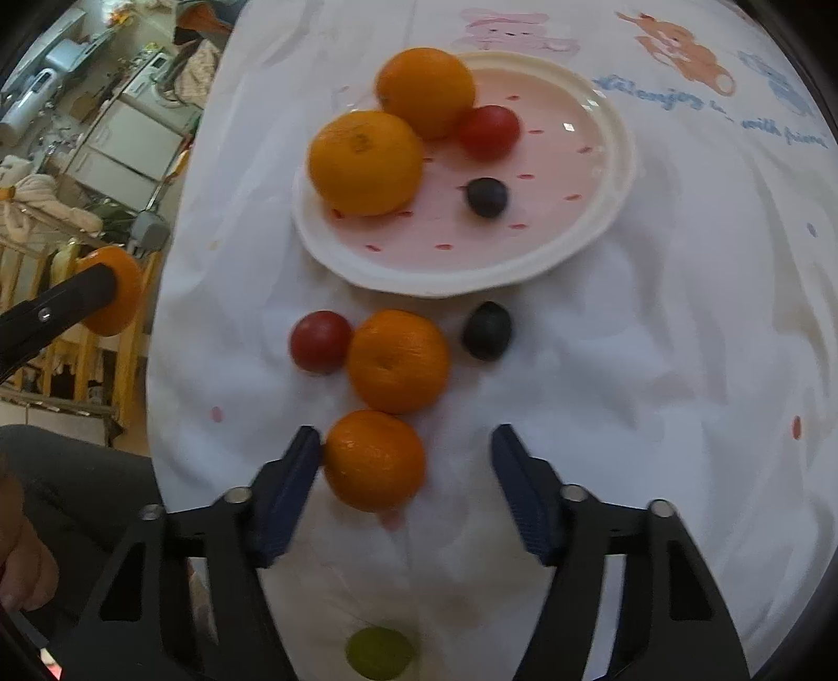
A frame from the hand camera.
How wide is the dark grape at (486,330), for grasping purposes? About 2.0 cm
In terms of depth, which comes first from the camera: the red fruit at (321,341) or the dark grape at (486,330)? The dark grape
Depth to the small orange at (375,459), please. About 11.6 cm
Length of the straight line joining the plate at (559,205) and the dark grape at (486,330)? About 8.0 cm
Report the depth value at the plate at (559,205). About 13.7 cm
